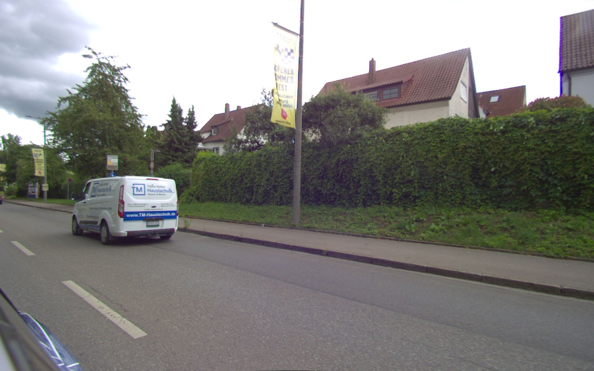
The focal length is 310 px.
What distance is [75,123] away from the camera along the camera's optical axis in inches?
1033

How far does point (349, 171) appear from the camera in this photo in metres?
12.7

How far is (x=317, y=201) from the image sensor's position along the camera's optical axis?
13.7 m

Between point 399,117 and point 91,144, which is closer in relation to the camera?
point 399,117

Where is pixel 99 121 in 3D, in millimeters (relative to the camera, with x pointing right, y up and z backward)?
(-17085, 5466, -27332)

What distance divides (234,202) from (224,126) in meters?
24.2

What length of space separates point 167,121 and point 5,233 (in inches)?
770

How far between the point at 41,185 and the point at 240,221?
4726 cm

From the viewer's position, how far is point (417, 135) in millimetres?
10885

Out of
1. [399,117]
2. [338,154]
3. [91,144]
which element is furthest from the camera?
[91,144]

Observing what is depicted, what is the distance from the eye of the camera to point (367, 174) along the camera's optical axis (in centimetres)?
1207

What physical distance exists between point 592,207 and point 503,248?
305 centimetres

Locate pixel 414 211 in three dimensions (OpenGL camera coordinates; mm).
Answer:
(4148, -899, -10524)

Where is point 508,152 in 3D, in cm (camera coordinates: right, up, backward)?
(647, 92, -923)

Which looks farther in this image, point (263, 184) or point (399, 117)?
point (399, 117)

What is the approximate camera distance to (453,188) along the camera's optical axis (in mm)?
10110

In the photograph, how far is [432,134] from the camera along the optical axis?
1057 centimetres

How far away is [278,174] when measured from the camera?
15079mm

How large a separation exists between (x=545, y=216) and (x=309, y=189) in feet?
27.0

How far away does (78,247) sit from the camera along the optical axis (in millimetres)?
8103

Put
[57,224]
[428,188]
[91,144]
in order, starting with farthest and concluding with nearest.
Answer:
[91,144] → [57,224] → [428,188]

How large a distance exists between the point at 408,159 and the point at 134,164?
26909 mm

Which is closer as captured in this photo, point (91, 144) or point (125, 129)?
point (91, 144)
